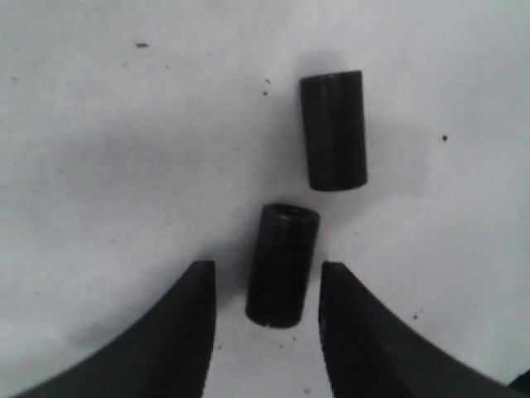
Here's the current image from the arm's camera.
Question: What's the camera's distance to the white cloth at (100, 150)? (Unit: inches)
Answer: From where the picture was taken, the white cloth at (100, 150) is about 4.3 in away.

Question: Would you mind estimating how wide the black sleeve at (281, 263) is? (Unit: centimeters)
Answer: To fit around the black sleeve at (281, 263), the fingers should spread 1.7 cm.

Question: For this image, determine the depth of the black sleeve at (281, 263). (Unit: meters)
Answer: The black sleeve at (281, 263) has a depth from the camera of 0.117 m.

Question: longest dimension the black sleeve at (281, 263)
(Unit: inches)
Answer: The estimate for the length of the black sleeve at (281, 263) is 1.4 in.

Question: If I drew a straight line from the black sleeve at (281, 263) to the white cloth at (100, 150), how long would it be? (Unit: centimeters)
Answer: In the real scene, the black sleeve at (281, 263) and the white cloth at (100, 150) are separated by 5.9 cm, point to point.

